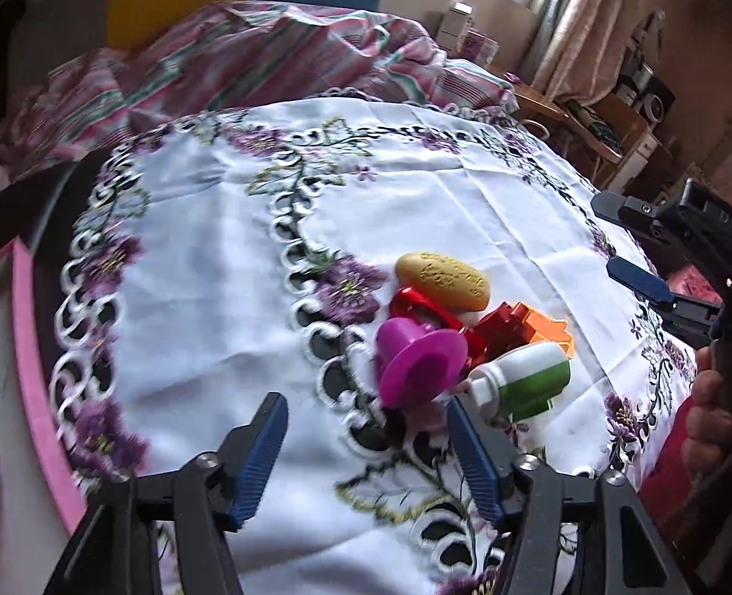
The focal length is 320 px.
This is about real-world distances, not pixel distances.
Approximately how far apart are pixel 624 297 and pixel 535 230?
0.532 feet

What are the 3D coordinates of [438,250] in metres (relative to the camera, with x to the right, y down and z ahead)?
(0.063, -0.041, 0.268)

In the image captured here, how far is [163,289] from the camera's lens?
183mm

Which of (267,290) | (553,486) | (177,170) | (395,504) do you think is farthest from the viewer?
(177,170)

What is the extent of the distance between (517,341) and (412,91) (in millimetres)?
441

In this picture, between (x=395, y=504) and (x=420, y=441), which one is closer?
(x=395, y=504)

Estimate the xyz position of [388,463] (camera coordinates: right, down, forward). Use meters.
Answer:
(0.013, 0.091, 0.157)

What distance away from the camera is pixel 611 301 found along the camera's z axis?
30.1 cm

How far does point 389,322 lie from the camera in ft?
0.618

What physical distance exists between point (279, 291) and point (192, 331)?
0.064m

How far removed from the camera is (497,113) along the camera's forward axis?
49.6 centimetres

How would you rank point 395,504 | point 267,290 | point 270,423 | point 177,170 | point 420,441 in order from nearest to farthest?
point 270,423 < point 395,504 < point 420,441 < point 267,290 < point 177,170

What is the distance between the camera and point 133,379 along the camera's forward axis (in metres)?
0.145

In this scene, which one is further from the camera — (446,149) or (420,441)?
(446,149)

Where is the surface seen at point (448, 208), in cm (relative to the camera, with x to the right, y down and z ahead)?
(8.3, -9.1, 30.7)

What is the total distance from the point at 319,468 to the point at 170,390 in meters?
0.095

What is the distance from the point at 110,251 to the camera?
18.6 cm

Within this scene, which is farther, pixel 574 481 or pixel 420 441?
pixel 420 441

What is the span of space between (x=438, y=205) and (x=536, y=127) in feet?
2.670

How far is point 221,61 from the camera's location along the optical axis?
39.5 centimetres

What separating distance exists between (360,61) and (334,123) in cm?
18.9

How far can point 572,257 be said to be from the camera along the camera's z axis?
1.059 ft

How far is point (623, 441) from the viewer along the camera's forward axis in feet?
0.628
